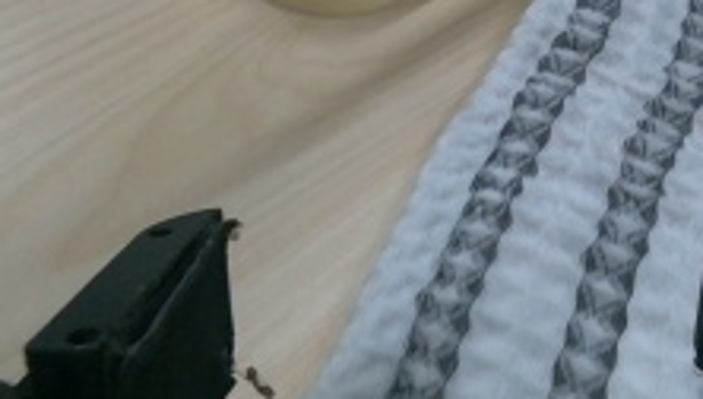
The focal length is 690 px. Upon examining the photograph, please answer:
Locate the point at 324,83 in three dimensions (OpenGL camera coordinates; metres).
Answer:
(-0.007, 0.034, -0.203)

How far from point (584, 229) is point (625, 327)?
1.12 inches

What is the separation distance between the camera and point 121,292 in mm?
78

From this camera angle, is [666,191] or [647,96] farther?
[647,96]

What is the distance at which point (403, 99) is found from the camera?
0.200 m

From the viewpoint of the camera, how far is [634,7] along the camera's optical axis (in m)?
0.226

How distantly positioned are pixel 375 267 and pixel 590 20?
116mm

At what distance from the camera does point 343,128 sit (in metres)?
0.193

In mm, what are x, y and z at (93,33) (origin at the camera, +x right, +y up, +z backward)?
(-76, 49, -210)

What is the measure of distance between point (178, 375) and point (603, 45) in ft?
0.594

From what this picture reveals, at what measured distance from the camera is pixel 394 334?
6.26 inches

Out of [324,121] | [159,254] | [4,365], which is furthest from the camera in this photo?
[324,121]

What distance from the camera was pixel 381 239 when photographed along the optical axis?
17.4 cm

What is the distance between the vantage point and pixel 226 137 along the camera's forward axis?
190 millimetres

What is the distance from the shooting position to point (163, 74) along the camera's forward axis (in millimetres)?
202

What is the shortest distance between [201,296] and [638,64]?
174mm

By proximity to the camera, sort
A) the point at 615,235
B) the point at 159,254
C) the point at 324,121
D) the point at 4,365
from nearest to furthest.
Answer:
the point at 159,254, the point at 4,365, the point at 615,235, the point at 324,121

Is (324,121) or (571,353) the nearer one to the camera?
(571,353)

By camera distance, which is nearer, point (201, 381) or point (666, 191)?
point (201, 381)

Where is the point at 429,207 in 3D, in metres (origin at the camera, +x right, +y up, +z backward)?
(0.021, -0.002, -0.179)

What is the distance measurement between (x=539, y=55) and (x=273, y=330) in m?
0.120

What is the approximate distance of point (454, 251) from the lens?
0.171 metres
